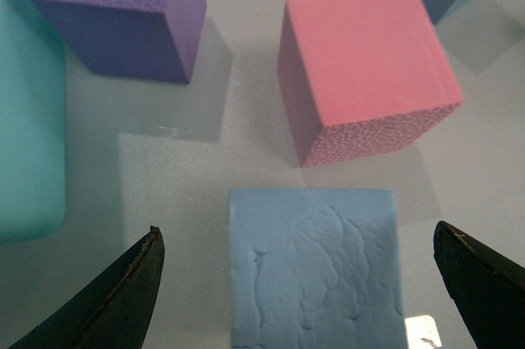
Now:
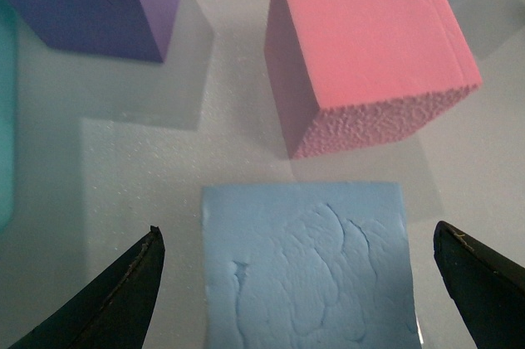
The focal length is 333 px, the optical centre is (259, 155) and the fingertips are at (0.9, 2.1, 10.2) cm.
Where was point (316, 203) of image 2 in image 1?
[322, 205]
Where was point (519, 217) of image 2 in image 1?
[511, 219]
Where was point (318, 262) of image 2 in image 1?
[322, 254]
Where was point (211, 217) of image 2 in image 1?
[236, 214]
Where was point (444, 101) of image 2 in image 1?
[432, 117]
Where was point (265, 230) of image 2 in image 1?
[279, 226]
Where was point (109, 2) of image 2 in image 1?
[146, 37]
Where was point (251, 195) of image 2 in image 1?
[266, 198]
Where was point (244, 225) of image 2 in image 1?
[262, 222]
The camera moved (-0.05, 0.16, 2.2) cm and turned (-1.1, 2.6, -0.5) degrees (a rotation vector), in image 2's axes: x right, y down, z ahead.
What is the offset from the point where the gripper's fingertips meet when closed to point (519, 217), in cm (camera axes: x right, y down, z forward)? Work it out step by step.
In image 1: (511, 219)
Lens distortion: small
With the camera's turn undone = (511, 219) rotated by (1.1, -2.6, 0.5) degrees = (487, 213)
Parallax in x = 487 - 519 = -32 px
Pixels from centre = 487 - 259 = 228 px
Depth = (focal length * move right - pixels from centre * move ahead) / parallax = (333 * (-0.05) - 228 * 2.2) / (-32) = (-16.65 - 501.6) / (-32) = -518.25 / (-32) = 16.2 cm
Right of the camera ≈ 12.8 cm
Down from the camera ≈ 3.0 cm
Offset = (right, down, depth) - fingertips = (12.8, 3.0, 16.2) - (0.9, 2.1, 10.2) = (11.9, 0.9, 6.0) cm
Is that point where the fingertips would close? no
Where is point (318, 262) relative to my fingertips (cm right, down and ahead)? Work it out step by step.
In image 1: (322, 254)
Lens distortion: small
With the camera's turn undone = (322, 254) rotated by (1.1, -2.6, 0.5) degrees = (305, 247)
Parallax in y = 247 - 262 = -15 px
Pixels from centre = 247 - 155 = 92 px
Depth = (focal length * move down - pixels from centre * move ahead) / parallax = (333 * 0.16 - 92 * 2.2) / (-15) = (53.28 - 202.4) / (-15) = -149.12 / (-15) = 9.9 cm
Right of the camera = (x - centre x) * depth / focal length = (318 - 259) * 9.9 / 333 = 1.8 cm
Down from the camera = (y - centre y) * depth / focal length = (262 - 155) * 9.9 / 333 = 3.2 cm
Offset = (right, down, depth) - fingertips = (1.8, 3.2, 9.9) - (0.9, 2.1, 10.2) = (0.9, 1.1, -0.3) cm
Is that point where the fingertips would close? yes
